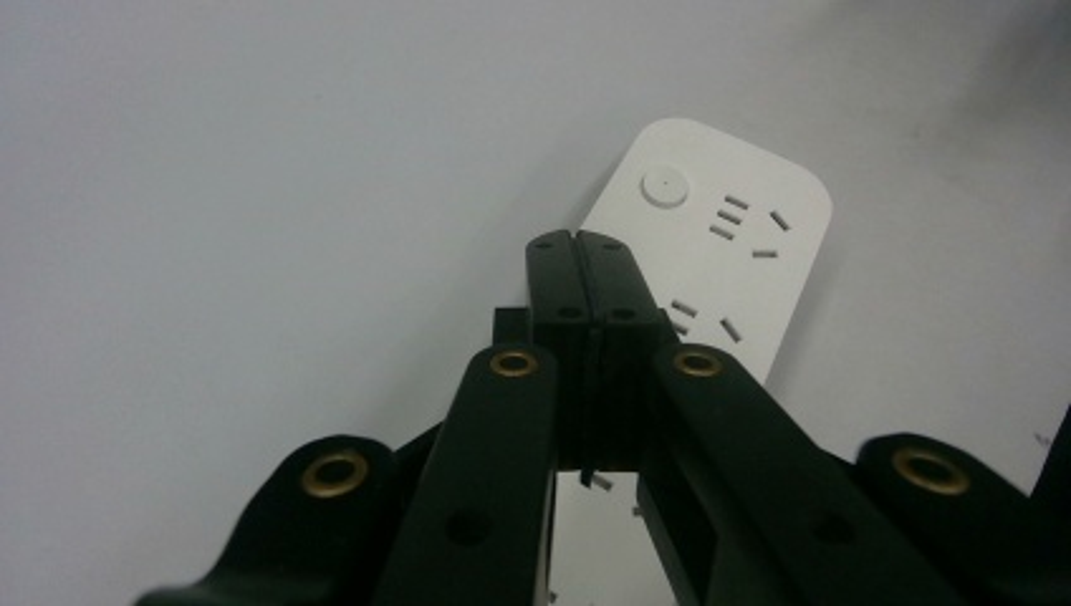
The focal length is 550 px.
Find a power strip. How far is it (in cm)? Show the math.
Location: (716, 208)
Edges: (608, 187), (802, 284)
Apparent span = √((802 − 608)² + (284 − 187)²) = 217 px
Physical span ≈ 6.7 cm
Distance from the camera = focal length × physical span ÷ apparent span = 550 × 6.7 ÷ 217 = 17.0 cm
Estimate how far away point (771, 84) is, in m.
0.239
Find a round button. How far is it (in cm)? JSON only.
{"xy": [663, 183], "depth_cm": 17.7}
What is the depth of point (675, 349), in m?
0.081
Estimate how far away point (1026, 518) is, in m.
0.054
